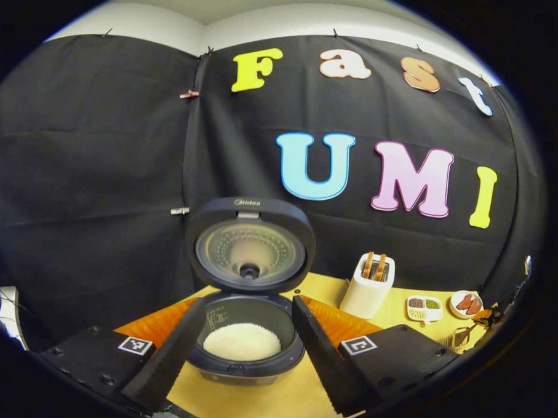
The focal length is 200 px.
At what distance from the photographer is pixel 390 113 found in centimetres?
61.5

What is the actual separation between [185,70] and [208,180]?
83.5 centimetres

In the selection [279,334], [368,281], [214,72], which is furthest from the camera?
[214,72]

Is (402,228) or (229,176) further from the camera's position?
(229,176)

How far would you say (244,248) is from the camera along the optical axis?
345 millimetres

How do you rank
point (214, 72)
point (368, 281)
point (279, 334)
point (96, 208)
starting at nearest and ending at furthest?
point (279, 334) < point (368, 281) < point (96, 208) < point (214, 72)

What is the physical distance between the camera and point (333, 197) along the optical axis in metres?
0.783

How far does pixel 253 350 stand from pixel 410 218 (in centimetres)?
73.6

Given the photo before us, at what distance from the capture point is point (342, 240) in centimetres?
79.1

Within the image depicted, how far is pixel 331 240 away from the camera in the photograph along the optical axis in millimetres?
807

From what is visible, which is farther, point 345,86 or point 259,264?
point 345,86

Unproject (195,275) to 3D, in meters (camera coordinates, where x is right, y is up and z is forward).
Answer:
(-0.486, -0.454, 1.034)

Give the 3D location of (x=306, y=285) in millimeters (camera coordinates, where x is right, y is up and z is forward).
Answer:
(113, -326, 689)

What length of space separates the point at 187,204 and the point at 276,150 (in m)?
0.580

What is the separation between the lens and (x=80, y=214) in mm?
458

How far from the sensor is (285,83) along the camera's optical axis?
2.503 feet

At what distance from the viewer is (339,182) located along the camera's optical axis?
30.21 inches

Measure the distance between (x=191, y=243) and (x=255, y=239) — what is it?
0.368ft

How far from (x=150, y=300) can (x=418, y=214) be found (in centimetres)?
134.7

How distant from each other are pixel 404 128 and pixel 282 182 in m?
0.606

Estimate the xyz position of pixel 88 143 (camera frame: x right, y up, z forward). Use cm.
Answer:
(-72.8, 30.3, 45.0)

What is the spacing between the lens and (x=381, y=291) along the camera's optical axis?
1.438ft

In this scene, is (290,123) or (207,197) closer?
(290,123)
